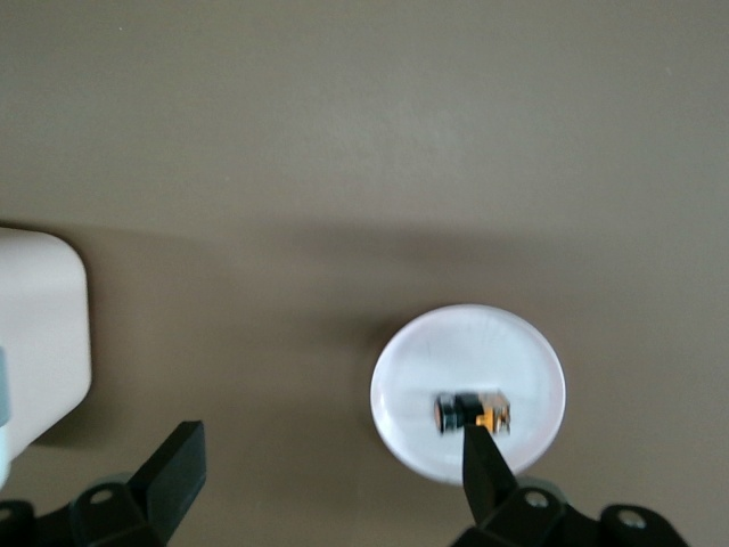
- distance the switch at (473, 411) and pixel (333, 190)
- 24.5 centimetres
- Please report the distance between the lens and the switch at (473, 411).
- 40.8 centimetres
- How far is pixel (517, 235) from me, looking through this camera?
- 40.9 centimetres
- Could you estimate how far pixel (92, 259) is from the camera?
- 45.4 centimetres
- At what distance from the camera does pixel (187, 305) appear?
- 45.5 centimetres
